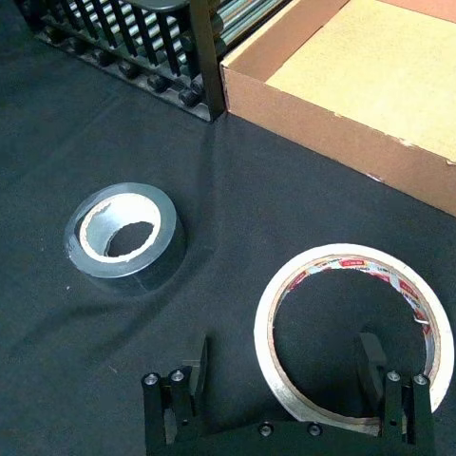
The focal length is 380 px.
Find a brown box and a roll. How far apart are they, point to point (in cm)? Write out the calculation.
Brown box: pixel (447, 106), depth: about 26.3 cm
Roll: pixel (149, 256), depth: about 18.5 cm
Difference in the image plane: about 21.1 cm
Depth difference = 26.3 - 18.5 = 7.8 cm
Total distance = sqrt(difference in the image plane^2 + depth difference^2) = sqrt(21.1^2 + 7.8^2) = 22.5 cm
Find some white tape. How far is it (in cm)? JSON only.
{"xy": [367, 260], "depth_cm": 19.4}
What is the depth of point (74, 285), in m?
0.203
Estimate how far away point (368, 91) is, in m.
0.274
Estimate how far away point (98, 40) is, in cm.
28.8
